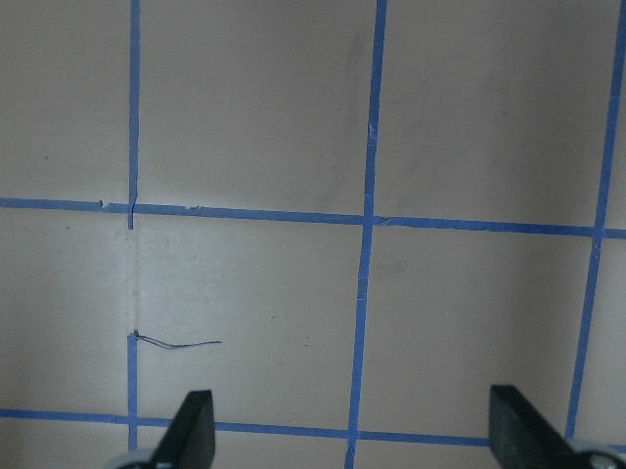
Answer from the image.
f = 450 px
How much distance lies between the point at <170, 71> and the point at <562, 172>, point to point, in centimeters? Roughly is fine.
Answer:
Close to 41 centimeters.
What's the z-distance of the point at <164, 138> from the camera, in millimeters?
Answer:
That's 467 millimeters.
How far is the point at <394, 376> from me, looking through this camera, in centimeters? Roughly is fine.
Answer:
Around 50 centimeters.
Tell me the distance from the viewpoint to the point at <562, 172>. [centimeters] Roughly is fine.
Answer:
Its depth is about 46 centimeters.
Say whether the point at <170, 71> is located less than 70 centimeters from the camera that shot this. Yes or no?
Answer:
yes
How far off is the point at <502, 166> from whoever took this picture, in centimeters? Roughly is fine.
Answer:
About 46 centimeters.
